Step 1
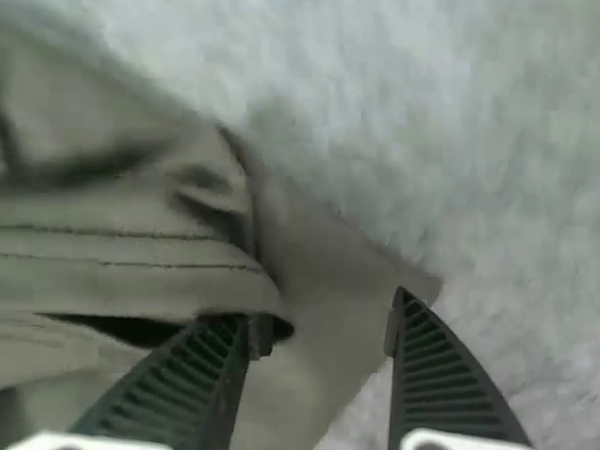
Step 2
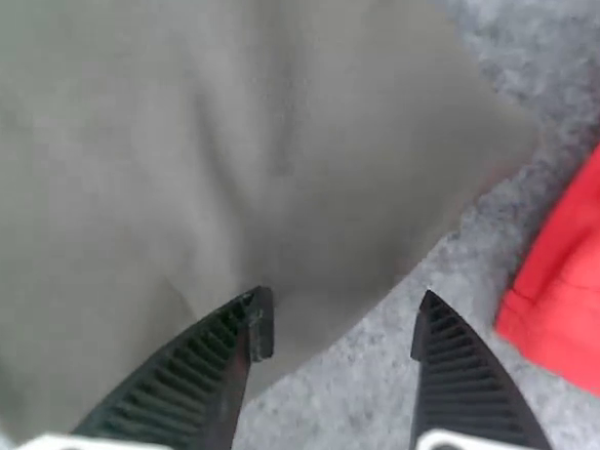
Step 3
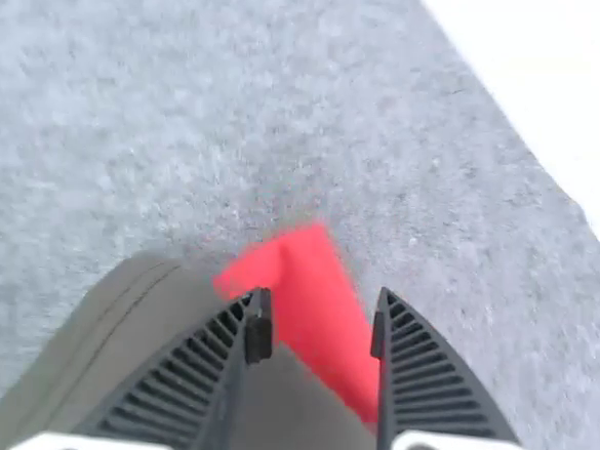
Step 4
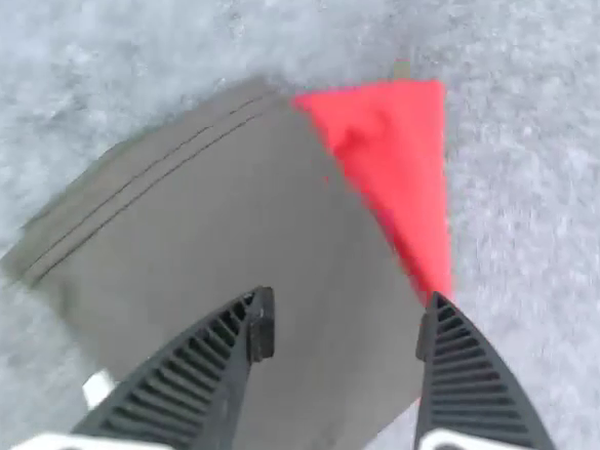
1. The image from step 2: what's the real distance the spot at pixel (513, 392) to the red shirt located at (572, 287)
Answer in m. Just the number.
0.054
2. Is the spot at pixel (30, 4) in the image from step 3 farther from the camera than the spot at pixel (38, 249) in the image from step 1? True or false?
true
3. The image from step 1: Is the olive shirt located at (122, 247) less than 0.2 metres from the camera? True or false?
true
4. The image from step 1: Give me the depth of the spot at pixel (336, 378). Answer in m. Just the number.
0.160
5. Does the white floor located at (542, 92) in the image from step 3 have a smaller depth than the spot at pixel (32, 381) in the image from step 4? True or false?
false
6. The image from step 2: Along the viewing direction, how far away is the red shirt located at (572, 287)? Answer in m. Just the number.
0.127
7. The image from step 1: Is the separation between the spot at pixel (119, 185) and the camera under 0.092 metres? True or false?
false
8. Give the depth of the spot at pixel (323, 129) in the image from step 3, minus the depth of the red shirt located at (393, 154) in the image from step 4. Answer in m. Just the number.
0.072
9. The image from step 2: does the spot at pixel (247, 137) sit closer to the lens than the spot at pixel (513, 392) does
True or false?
false
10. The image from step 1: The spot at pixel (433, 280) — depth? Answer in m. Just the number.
0.157
